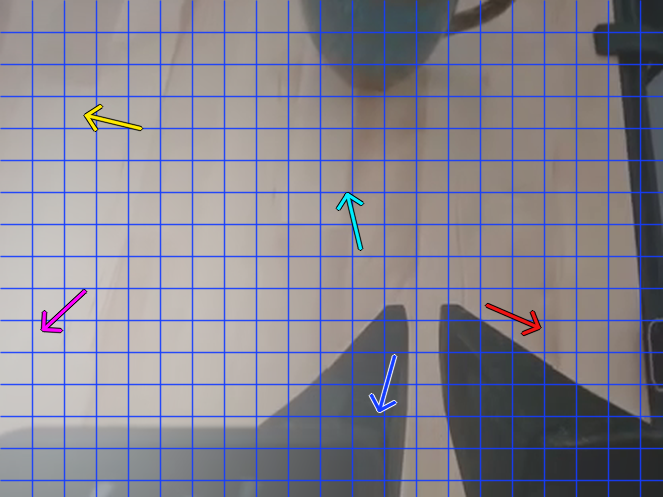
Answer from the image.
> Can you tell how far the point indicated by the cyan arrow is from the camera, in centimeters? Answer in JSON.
{"answer_cm": 34.5}
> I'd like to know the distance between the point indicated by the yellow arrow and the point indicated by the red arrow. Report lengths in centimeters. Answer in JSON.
{"answer_cm": 33.1}
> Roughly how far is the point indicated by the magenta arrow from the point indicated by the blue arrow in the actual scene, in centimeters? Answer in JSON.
{"answer_cm": 31.0}
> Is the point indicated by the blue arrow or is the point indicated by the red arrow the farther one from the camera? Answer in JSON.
{"answer": "point indicated by the red arrow"}
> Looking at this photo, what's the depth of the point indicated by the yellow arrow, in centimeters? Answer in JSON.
{"answer_cm": 36.3}
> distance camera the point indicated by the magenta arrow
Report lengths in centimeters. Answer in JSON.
{"answer_cm": 31.9}
